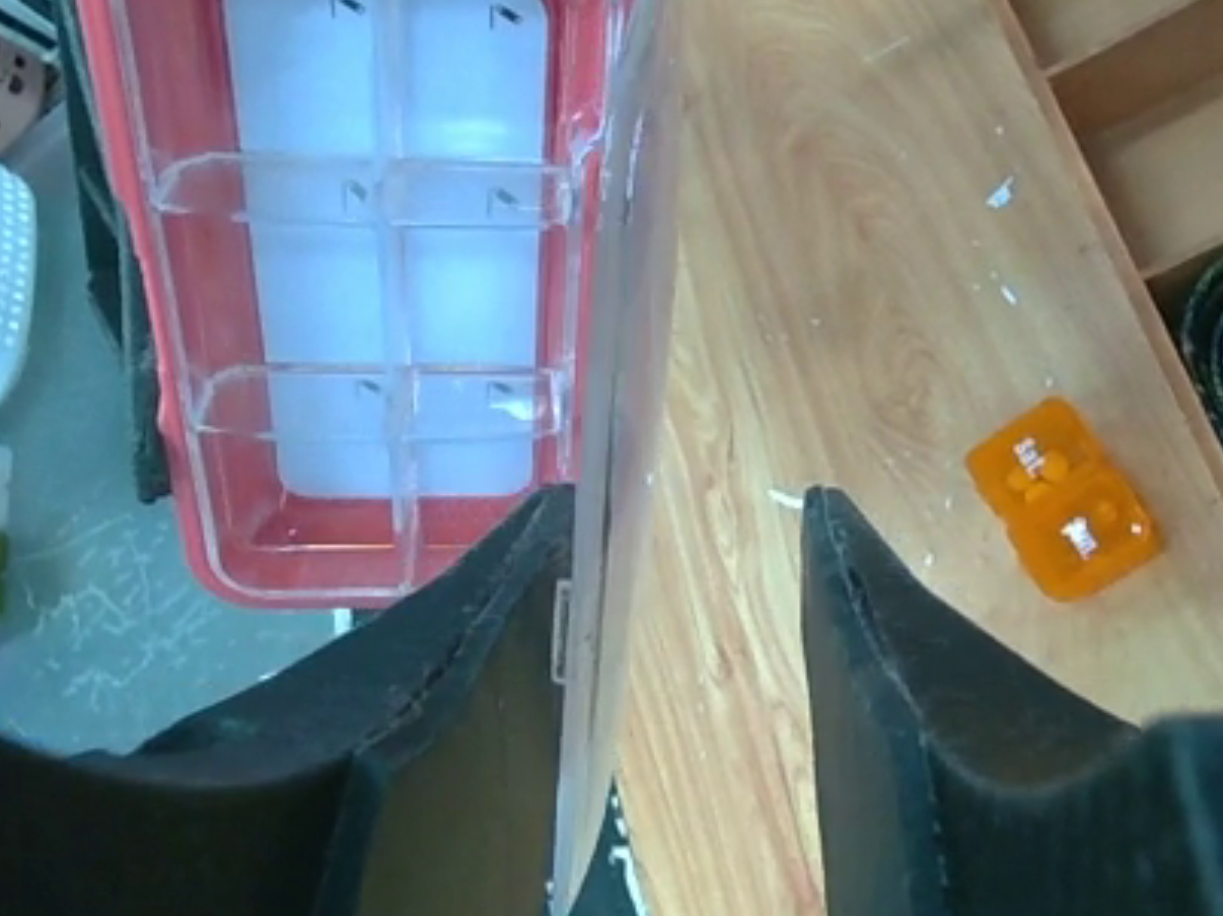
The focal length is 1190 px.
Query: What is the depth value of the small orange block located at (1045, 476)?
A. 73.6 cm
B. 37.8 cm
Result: B. 37.8 cm
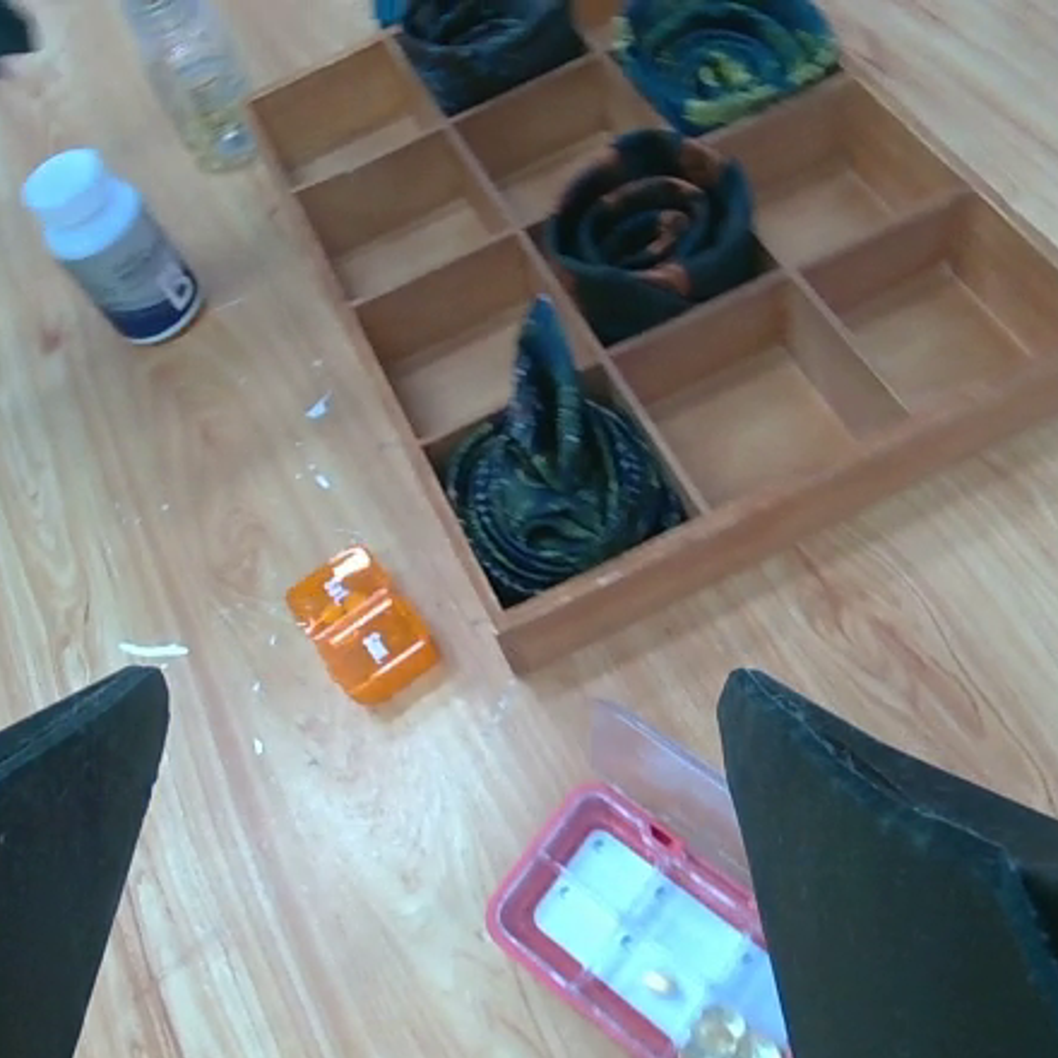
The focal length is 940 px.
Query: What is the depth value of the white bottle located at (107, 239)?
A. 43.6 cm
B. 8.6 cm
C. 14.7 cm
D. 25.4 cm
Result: A. 43.6 cm
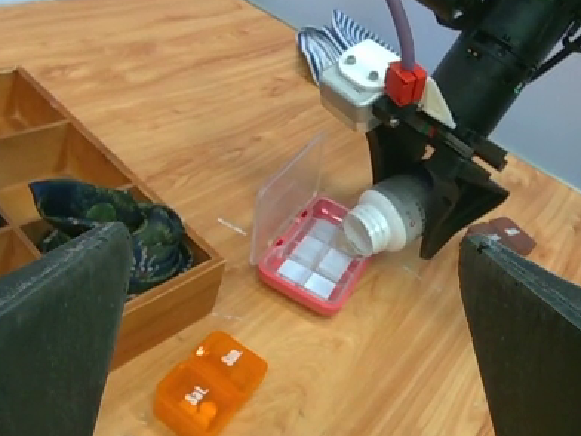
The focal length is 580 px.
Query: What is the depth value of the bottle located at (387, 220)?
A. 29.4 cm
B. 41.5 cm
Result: B. 41.5 cm
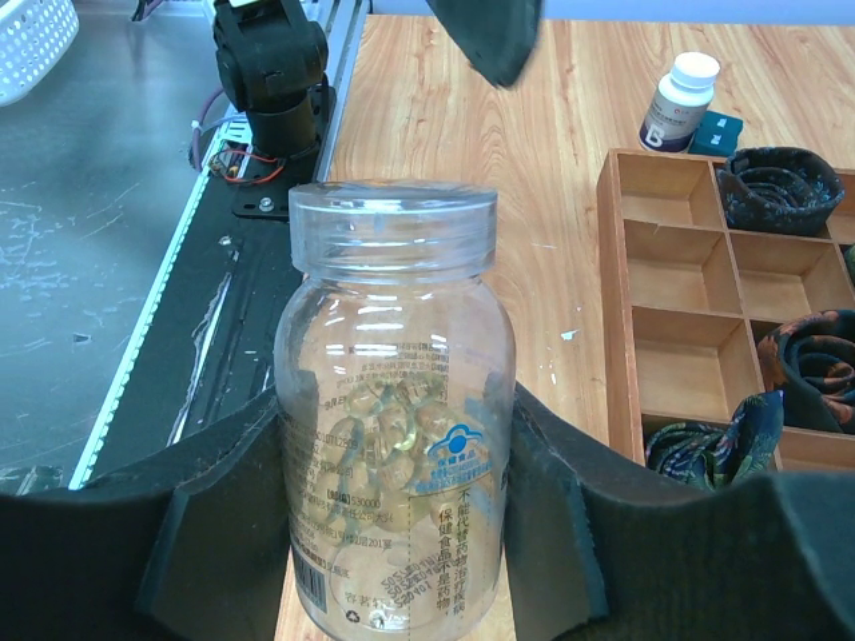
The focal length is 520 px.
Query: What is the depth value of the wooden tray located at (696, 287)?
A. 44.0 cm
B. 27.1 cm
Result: A. 44.0 cm
